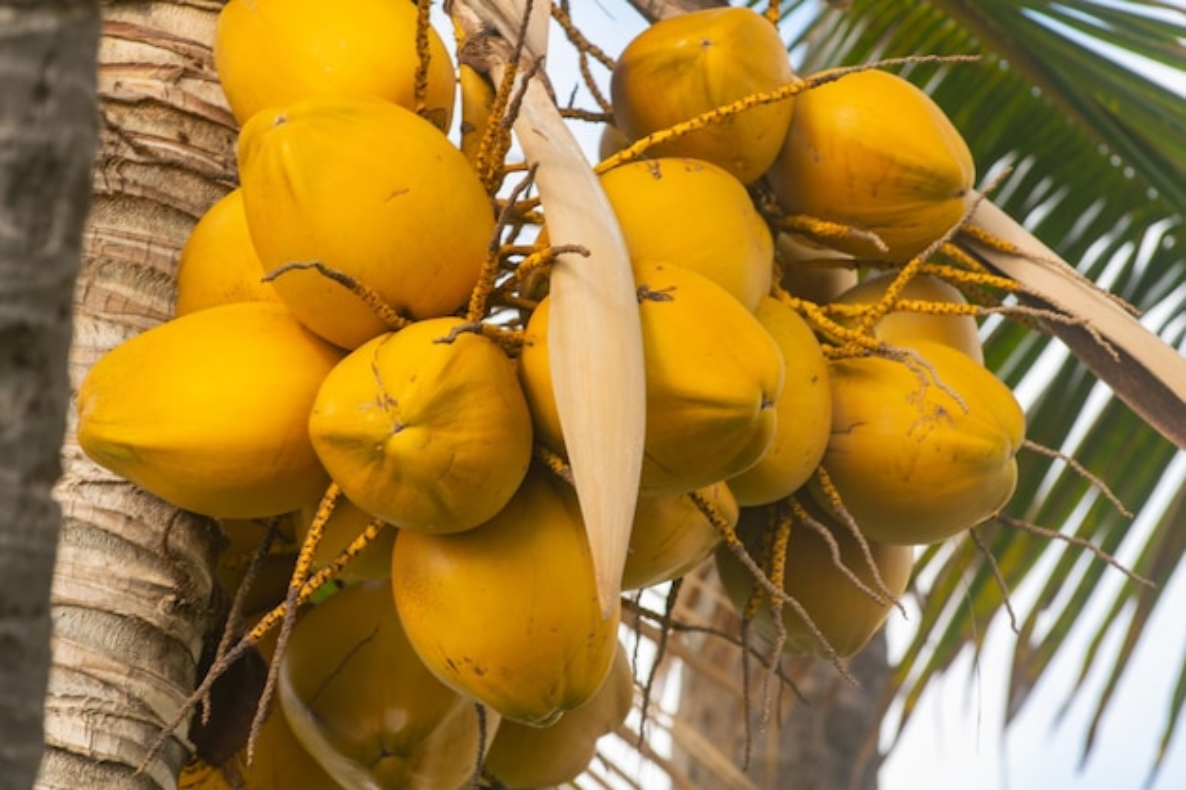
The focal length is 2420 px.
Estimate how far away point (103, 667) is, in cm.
209.0
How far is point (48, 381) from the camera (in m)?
1.265
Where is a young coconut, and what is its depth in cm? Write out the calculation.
Location: (510, 605)
Edges: (472, 529), (563, 713)
Apparent size = sqrt((563 - 472)^2 + (713 - 529)^2) = 205 px
Physical size: about 17.3 cm
Distance = focal length * physical size / apparent size = 2420 * 17.3 / 205 = 204.2 cm
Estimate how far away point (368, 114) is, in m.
2.080
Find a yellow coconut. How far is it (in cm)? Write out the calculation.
Location: (213, 410)
Edges: (78, 415), (311, 406)
Apparent size = sqrt((311 - 78)^2 + (415 - 406)^2) = 233 px
Physical size: about 19.6 cm
Distance = focal length * physical size / apparent size = 2420 * 19.6 / 233 = 203.6 cm
